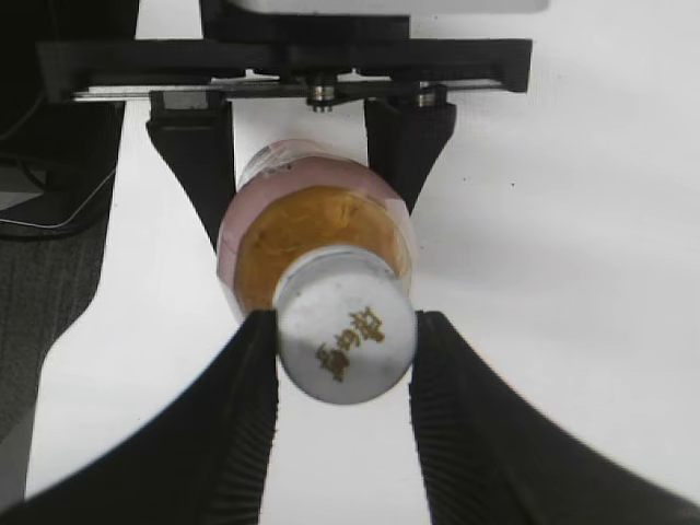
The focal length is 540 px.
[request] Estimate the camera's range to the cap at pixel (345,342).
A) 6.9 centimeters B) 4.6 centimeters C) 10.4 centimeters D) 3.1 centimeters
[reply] C)
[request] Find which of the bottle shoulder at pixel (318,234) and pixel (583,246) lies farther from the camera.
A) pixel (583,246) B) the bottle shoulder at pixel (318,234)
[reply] A)
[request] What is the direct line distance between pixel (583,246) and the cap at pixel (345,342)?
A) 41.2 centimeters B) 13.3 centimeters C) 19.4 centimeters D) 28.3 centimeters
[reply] D)
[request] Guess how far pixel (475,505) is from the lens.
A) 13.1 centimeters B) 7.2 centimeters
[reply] B)
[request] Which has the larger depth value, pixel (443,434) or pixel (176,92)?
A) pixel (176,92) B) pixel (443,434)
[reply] A)
